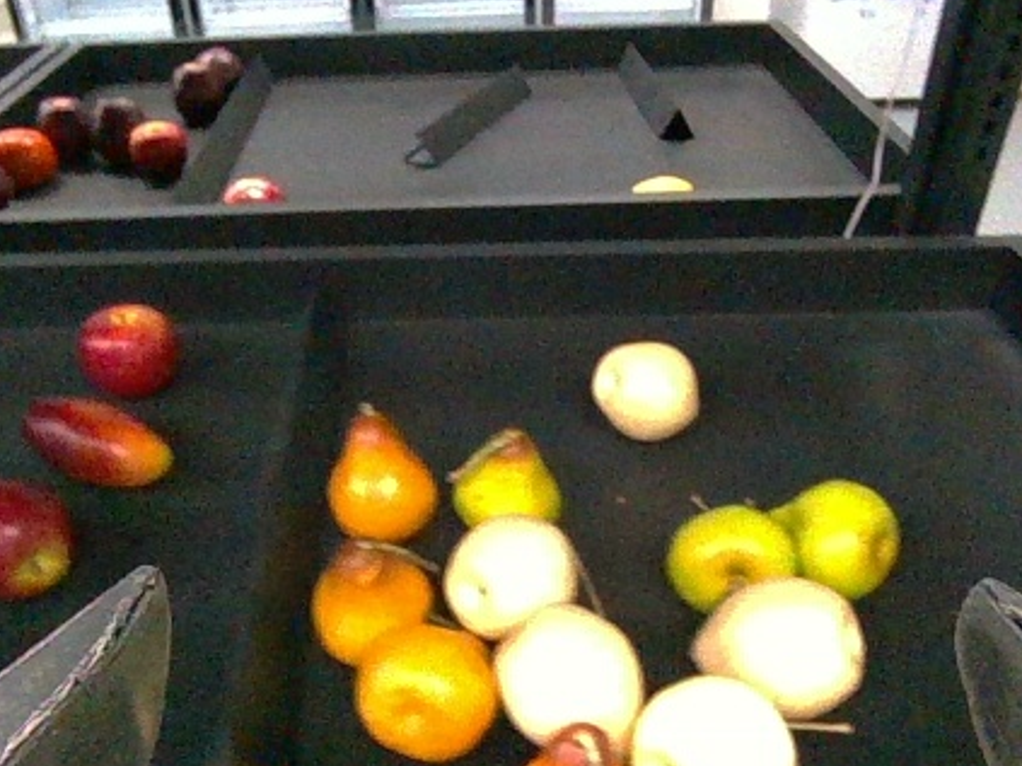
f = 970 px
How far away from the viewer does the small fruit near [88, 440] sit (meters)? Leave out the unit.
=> 0.729
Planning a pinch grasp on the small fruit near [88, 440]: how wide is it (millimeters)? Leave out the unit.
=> 62
